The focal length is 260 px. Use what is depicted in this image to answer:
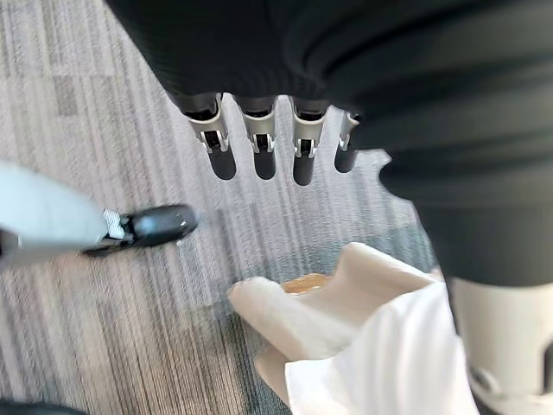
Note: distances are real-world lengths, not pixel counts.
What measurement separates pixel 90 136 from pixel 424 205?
2.304ft

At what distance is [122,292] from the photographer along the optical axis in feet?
1.866

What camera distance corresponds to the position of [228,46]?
0.214 feet

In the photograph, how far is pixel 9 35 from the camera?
0.537 metres

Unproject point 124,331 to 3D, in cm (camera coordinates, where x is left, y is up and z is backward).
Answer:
(34.5, -25.2, -56.8)

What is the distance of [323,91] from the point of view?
0.076m

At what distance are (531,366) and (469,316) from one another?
0.82 inches

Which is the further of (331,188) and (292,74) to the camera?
(331,188)

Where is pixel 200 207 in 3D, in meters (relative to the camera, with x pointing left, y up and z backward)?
(0.203, 0.021, -0.633)

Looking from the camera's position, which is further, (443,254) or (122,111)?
(122,111)

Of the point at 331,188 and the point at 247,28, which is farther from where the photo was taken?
the point at 331,188

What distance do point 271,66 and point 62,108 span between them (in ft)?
2.310

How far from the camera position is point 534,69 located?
41mm

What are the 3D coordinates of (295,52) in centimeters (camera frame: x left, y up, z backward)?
(-0.3, 3.7, -6.0)

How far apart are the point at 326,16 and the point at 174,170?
631 mm

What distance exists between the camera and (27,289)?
52.0 cm

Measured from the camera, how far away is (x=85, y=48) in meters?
0.582

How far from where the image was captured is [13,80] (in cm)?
53.4

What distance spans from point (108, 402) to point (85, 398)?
44 mm

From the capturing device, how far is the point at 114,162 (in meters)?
0.579

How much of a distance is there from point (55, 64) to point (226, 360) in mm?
768
